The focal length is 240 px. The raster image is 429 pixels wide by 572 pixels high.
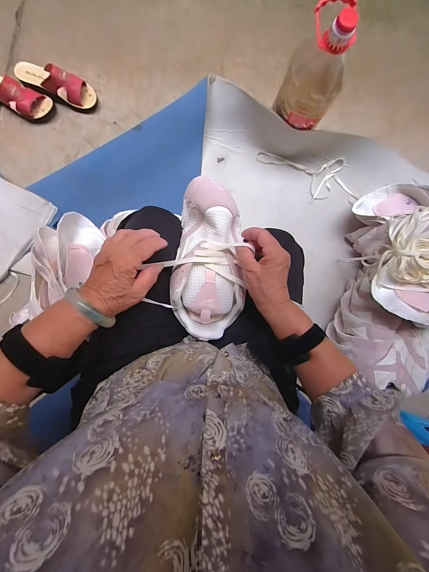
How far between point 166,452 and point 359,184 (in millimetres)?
992

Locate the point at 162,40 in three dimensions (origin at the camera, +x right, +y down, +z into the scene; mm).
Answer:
(-170, -805, 772)

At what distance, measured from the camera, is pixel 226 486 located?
17.7 centimetres

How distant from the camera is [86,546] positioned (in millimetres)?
139

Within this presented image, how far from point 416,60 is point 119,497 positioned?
1346 mm

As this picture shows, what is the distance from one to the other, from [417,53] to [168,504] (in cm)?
135.3

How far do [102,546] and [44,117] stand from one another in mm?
1013

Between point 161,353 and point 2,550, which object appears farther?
point 161,353

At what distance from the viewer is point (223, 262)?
36.4 centimetres

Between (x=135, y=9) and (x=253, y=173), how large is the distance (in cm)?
63.4

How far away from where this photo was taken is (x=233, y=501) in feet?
0.561

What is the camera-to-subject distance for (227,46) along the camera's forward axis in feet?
2.654

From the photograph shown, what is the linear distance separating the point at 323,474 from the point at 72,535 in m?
0.199

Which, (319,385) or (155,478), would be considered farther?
(319,385)

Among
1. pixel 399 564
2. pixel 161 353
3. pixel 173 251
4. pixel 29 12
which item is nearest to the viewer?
pixel 399 564

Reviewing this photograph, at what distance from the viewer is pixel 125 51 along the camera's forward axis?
0.759 meters

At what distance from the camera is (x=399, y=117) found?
2.608 feet

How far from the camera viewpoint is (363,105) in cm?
77.7

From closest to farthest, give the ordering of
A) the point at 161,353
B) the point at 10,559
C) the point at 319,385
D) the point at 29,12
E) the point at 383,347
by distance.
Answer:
the point at 10,559, the point at 319,385, the point at 161,353, the point at 383,347, the point at 29,12

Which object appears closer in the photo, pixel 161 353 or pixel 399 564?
pixel 399 564

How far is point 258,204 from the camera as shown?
30.70 inches

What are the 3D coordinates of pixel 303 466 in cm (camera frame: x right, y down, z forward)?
(7.8, 15.8, 20.6)

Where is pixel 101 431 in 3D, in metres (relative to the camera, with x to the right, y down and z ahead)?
(-0.097, 0.125, 0.202)
